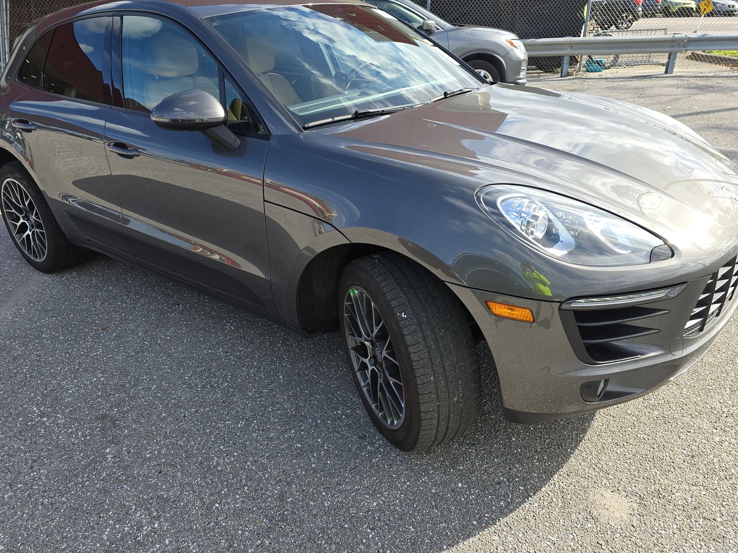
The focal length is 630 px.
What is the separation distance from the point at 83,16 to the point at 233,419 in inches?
96.4

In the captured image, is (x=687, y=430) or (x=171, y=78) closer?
(x=687, y=430)

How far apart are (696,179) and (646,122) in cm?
67

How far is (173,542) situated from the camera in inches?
83.0

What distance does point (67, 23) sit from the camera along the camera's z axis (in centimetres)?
362

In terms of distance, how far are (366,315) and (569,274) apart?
0.83 metres

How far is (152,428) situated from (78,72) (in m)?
2.09

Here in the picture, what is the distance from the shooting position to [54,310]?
12.3 feet

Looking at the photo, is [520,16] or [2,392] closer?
[2,392]

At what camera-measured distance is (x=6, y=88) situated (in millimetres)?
4044

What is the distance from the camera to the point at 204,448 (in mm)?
2550

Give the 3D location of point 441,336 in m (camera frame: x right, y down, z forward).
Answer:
(0.25, 0.20, 2.15)

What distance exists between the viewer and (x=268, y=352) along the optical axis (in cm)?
321

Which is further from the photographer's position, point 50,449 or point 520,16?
point 520,16

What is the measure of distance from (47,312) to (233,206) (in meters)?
1.78

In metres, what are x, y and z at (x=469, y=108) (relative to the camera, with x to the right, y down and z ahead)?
(0.46, -0.78, 2.93)

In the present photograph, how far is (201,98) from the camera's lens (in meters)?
2.53

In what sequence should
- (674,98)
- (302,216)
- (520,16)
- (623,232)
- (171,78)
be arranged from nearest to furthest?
(623,232) → (302,216) → (171,78) → (674,98) → (520,16)

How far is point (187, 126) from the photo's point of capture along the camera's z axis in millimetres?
2520

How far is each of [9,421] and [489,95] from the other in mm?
2747

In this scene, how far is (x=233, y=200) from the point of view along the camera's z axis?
105 inches

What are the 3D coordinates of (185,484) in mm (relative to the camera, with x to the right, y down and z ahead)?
(-696, 790, 2365)

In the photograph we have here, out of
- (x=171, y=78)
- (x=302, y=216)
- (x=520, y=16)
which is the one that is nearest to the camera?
(x=302, y=216)
